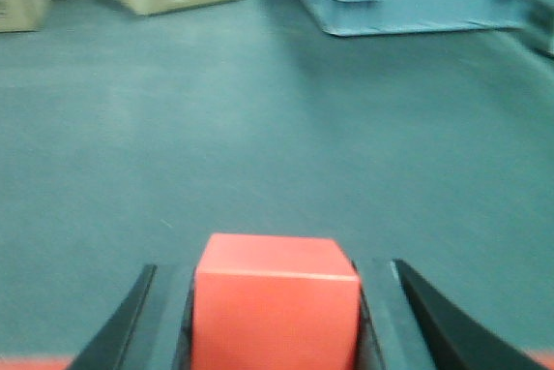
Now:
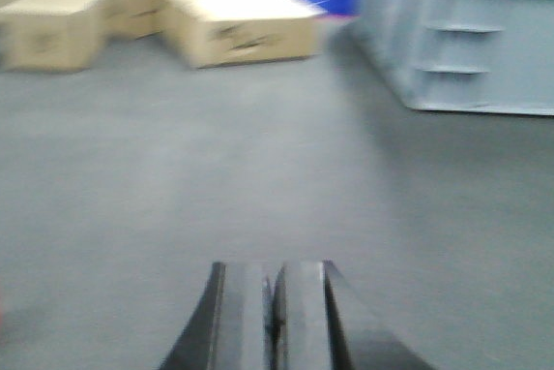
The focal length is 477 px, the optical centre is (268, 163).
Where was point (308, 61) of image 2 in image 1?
[239, 2]
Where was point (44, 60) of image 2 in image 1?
[1, 23]
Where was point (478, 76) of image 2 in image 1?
[375, 3]
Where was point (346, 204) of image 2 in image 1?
[271, 114]
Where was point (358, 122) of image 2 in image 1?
[281, 51]
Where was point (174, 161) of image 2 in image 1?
[131, 96]
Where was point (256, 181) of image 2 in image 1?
[200, 105]
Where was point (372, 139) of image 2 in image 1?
[293, 64]
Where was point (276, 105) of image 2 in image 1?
[212, 43]
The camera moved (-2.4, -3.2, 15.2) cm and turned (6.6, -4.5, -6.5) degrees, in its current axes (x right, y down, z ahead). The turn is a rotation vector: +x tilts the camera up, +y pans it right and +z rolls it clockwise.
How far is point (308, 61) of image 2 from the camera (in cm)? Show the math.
Same point in image 1: (239, 2)
Lens distortion: small
Without the rotation = (239, 2) rotated by (-6.6, 4.5, 6.5) degrees = (292, 61)
Parallax in x = 292 - 308 = -16 px
Pixels from centre = 292 - 268 = 24 px
Depth = (focal length · move right - pixels from centre · move ahead) / parallax = (477 · (-2.4) - 24 · 15.2) / (-16) = (-1144.8 - 364.8) / (-16) = -1509.6 / (-16) = 94.3 cm
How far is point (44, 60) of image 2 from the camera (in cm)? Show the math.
Same point in image 1: (1, 23)
Lens distortion: small
Without the rotation = (1, 23) rotated by (-6.6, 4.5, 6.5) degrees = (68, 60)
Parallax in x = 68 - 44 = 24 px
Pixels from centre = 68 - 268 = -200 px
Depth = (focal length · move right - pixels from centre · move ahead) / parallax = (477 · (-2.4) - (-200) · 15.2) / 24 = (-1144.8 - (-3040)) / 24 = 1895.2 / 24 = 79.0 cm
